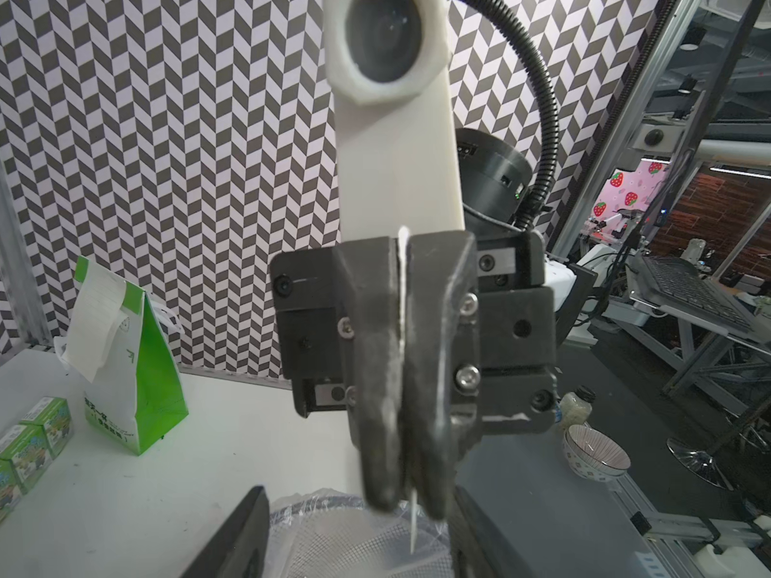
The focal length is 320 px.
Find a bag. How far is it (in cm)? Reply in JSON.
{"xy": [134, 398], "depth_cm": 44.5}
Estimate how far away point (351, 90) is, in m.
0.100
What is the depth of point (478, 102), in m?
0.511
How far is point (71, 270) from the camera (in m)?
0.604
